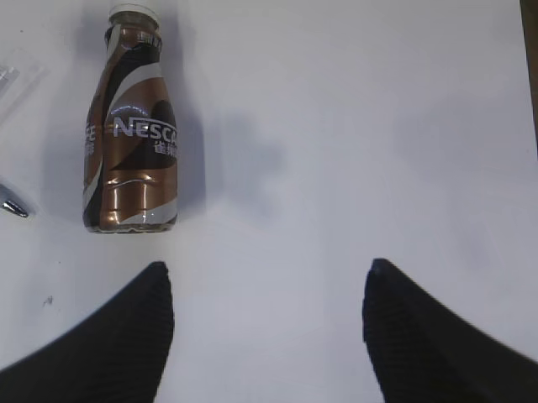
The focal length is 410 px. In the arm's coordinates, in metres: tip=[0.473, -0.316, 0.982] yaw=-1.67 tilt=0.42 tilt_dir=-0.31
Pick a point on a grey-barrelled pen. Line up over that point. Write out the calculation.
Grey-barrelled pen: pixel (10, 205)
Where the gripper would land: (237, 215)
Offset right in the picture ~ -0.157 m
Offset up in the picture ~ 0.010 m
Picture right, in the arm's axes = (cos(yaw), sin(yaw)) = (cos(-1.67), sin(-1.67)) = (-0.099, -0.995)
Picture up, in the arm's axes = (-sin(yaw), cos(yaw)) = (0.995, -0.099)
Move = offset right * picture right + offset up * picture up = -0.157 * (-0.099, -0.995) + 0.010 * (0.995, -0.099) = (0.025, 0.155) m
Goal = tip + move = (0.473, -0.316) + (0.025, 0.155) = (0.498, -0.161) m
Length of the move = sqrt(0.025**2 + 0.155**2) = 0.157 m
Already lined up (within 0.02 m)? 0.157 >= 0.02, so no
